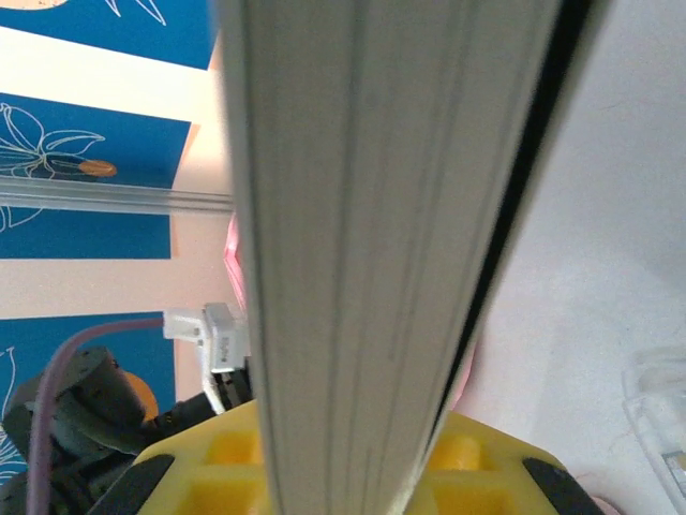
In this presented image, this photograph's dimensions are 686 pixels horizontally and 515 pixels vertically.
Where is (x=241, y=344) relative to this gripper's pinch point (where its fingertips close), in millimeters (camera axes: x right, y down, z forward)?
(-75, 31, 219)

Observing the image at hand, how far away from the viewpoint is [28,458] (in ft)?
0.860

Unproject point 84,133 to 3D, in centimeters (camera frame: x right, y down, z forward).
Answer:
(-40.8, -19.7, 66.3)

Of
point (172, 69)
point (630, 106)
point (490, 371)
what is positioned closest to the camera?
point (630, 106)

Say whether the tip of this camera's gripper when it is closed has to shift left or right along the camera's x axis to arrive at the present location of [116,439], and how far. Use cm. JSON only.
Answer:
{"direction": "left", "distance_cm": 15.4}

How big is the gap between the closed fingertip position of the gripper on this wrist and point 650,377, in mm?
193

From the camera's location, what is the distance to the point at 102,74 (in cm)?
55.0

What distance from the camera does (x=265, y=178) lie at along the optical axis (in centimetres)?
4.6

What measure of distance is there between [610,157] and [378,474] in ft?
0.770

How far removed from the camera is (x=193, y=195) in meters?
0.911

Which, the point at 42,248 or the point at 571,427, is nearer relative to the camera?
the point at 571,427

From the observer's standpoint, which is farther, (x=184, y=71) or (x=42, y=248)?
(x=42, y=248)

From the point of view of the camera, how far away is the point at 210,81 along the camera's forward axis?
589 millimetres

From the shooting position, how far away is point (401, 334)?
5.4 cm

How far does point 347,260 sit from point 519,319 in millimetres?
259

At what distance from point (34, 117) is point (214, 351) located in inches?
21.58

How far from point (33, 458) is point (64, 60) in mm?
477

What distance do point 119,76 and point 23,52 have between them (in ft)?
0.337

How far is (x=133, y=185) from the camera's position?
841 mm

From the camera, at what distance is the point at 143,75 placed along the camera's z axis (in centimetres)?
56.1

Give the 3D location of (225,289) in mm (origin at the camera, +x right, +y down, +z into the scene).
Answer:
(-248, 68, 906)

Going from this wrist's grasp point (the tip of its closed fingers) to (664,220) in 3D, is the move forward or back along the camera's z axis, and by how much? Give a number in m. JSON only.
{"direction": "forward", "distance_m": 0.111}

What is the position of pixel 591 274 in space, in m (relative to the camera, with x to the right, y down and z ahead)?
(0.141, 0.009, 0.236)

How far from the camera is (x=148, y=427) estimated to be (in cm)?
30.9

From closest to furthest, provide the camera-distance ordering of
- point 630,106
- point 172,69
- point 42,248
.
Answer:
point 630,106
point 172,69
point 42,248

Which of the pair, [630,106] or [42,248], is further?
[42,248]

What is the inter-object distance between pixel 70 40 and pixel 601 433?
0.638m
